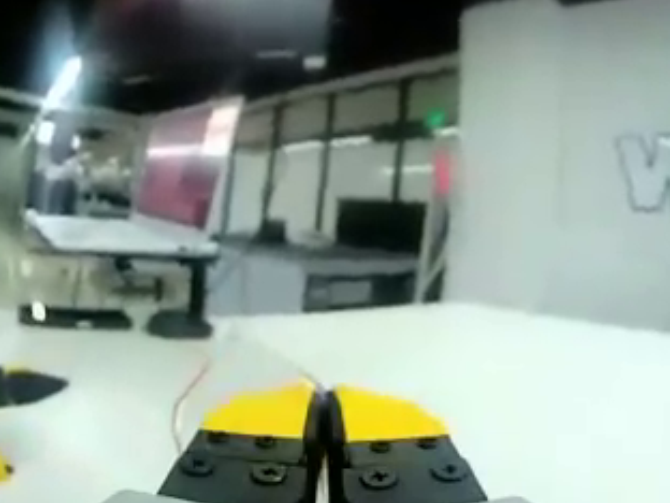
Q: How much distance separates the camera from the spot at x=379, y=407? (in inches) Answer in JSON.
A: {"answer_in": 4.1}
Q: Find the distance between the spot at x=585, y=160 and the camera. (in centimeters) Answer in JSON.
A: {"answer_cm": 251.9}
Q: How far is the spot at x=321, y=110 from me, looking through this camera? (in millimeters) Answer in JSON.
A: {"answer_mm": 4689}
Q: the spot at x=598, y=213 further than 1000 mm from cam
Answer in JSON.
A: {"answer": true}
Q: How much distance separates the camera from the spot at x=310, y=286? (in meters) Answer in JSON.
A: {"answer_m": 2.419}
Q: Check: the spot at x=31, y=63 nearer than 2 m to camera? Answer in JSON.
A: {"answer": false}
